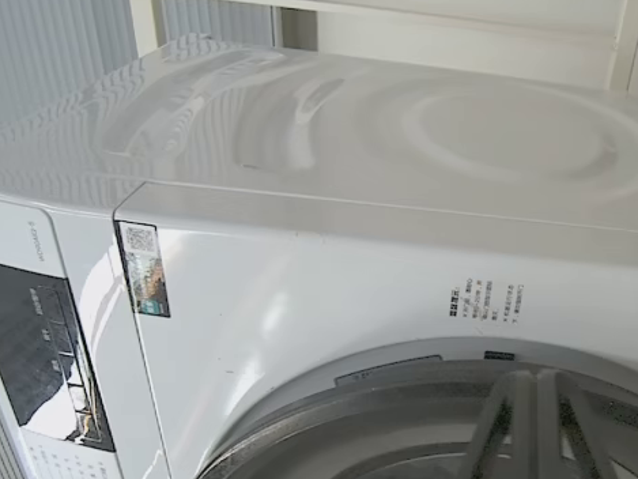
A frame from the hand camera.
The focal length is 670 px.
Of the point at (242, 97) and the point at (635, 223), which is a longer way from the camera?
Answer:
point at (242, 97)
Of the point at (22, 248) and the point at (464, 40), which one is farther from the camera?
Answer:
point at (464, 40)
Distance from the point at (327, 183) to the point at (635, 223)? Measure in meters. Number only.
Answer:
0.230
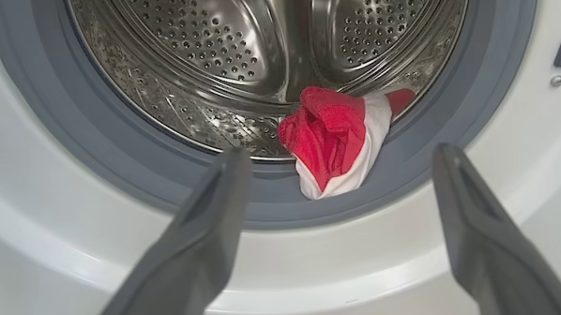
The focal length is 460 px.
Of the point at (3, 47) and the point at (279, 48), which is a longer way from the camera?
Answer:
point at (279, 48)
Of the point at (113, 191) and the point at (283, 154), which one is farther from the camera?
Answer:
point at (283, 154)
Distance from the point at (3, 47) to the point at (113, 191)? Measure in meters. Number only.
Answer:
0.124
